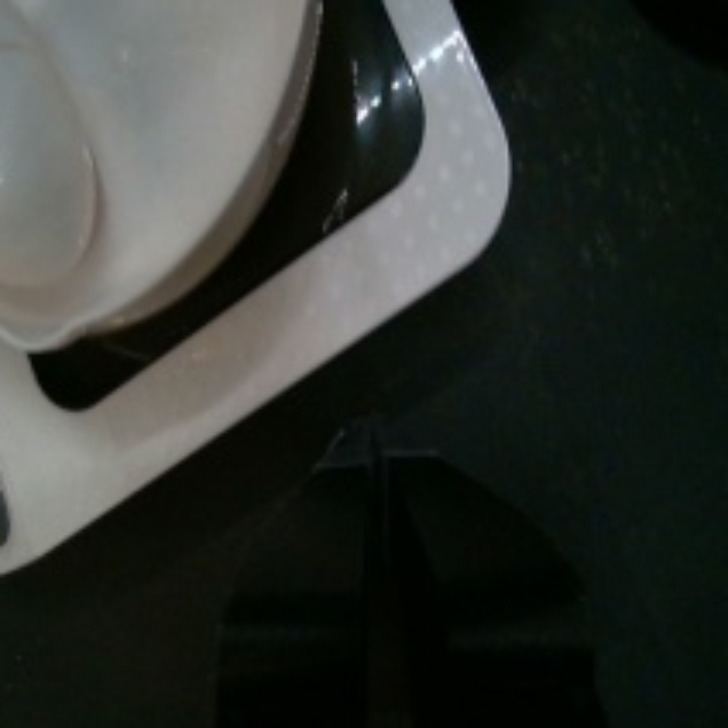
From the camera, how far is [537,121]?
167 millimetres

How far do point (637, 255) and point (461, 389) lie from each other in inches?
2.26

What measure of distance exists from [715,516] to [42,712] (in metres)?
0.21

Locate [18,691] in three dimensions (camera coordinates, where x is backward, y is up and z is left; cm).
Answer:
(-16.9, -8.1, 11.3)

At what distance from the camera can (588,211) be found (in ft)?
0.53

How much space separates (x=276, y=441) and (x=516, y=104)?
0.352ft

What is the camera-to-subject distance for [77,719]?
16.5 centimetres

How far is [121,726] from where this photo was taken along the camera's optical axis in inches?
6.41

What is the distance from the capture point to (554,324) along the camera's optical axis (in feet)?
0.52

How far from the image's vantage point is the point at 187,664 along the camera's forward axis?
0.532 feet

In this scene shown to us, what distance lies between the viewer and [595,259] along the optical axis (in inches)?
6.27

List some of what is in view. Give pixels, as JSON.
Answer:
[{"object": "white lid", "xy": [60, 97]}]

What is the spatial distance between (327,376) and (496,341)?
51 mm

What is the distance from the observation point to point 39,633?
17.0 centimetres

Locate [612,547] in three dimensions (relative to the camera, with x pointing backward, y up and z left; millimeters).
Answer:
(-150, -38, -69)
